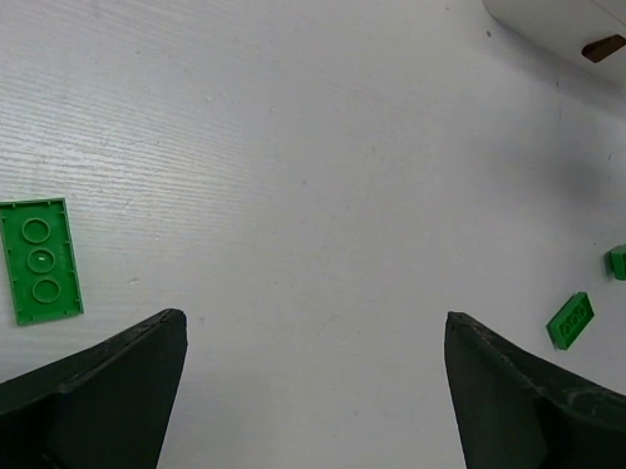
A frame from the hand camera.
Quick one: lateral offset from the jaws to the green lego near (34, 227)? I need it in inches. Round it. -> 6 in to the left
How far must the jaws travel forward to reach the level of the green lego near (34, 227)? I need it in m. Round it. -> 0.10 m
